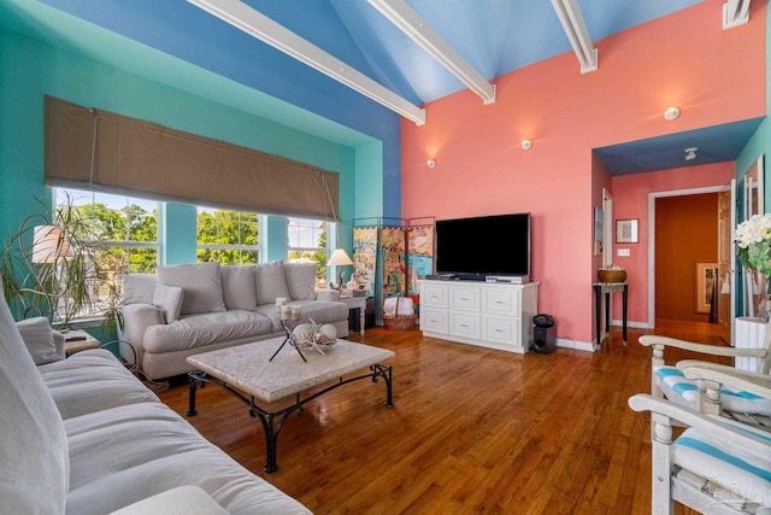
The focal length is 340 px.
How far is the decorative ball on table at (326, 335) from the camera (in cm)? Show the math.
Edges: (326, 323), (326, 346)
Physical size ≈ 15.6 cm
Apparent size = 346 - 323 = 23 px
Depth = focal length * physical size / apparent size = 340 * 15.6 / 23 = 230.6 cm
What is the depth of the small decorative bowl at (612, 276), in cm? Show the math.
Edges: (597, 275), (626, 275)
Physical size ≈ 34.3 cm
Apparent size = 626 - 597 = 29 px
Depth = focal length * physical size / apparent size = 340 * 34.3 / 29 = 402.1 cm
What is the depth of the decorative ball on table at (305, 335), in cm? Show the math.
Edges: (304, 323), (304, 347)
Physical size ≈ 16.4 cm
Apparent size = 347 - 323 = 24 px
Depth = focal length * physical size / apparent size = 340 * 16.4 / 24 = 232.3 cm
